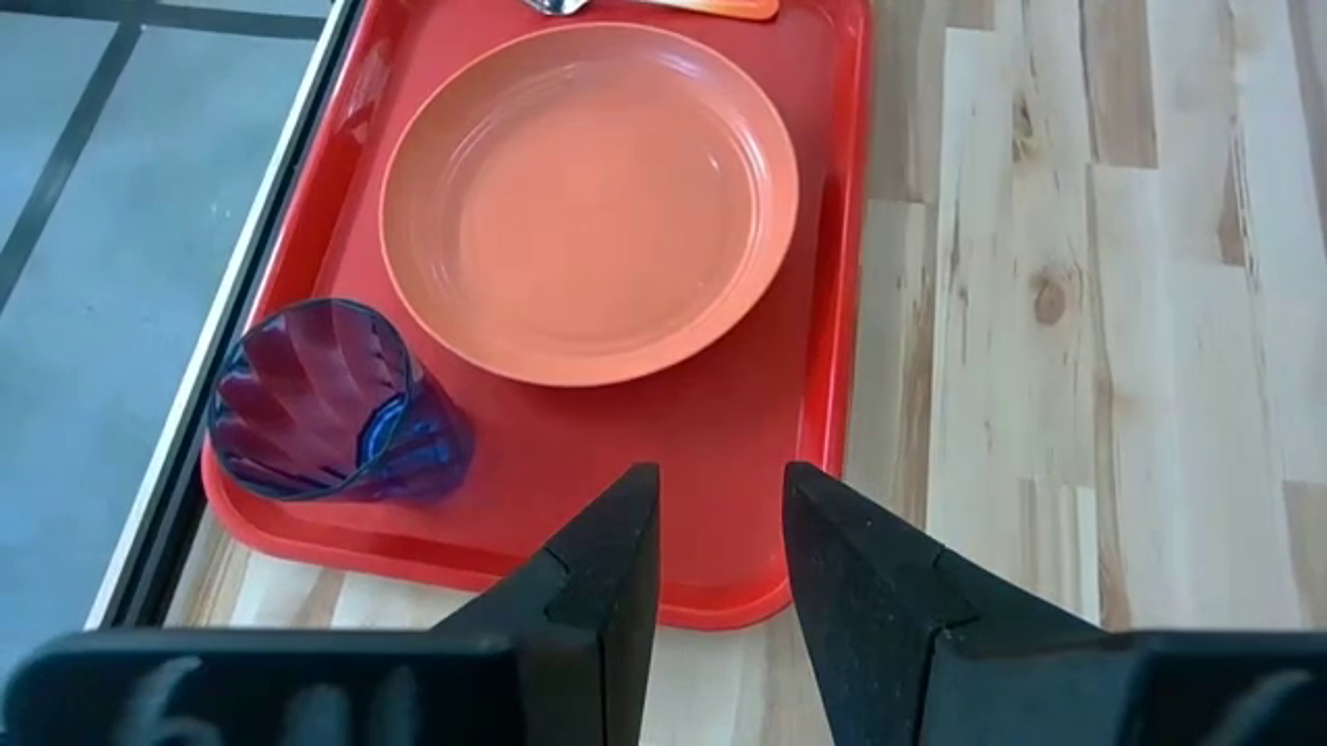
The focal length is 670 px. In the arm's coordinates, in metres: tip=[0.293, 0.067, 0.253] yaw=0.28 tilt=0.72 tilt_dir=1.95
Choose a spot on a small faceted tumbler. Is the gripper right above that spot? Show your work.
Small faceted tumbler: pixel (339, 425)
Going straight down, the gripper lands at: (737, 594)
Gap right in the image ≈ -0.215 m
Gap up in the image ≈ 0.089 m
Image right, in the arm's axes = (cos(yaw), sin(yaw)) = (cos(0.28), sin(0.28)) = (0.961, 0.276)
Image up, in the arm's axes = (-sin(yaw), cos(yaw)) = (-0.276, 0.961)
Move = gap right · image right + gap up · image up = -0.215 · (0.961, 0.276) + 0.089 · (-0.276, 0.961) = (-0.231, 0.026) m
Target = tip + move = (0.293, 0.067) + (-0.231, 0.026) = (0.062, 0.093) m
Distance to move = √((-0.231)² + 0.026²) = 0.232 m
Lined up (within 0.02 m)? 0.232 ≥ 0.02, so no
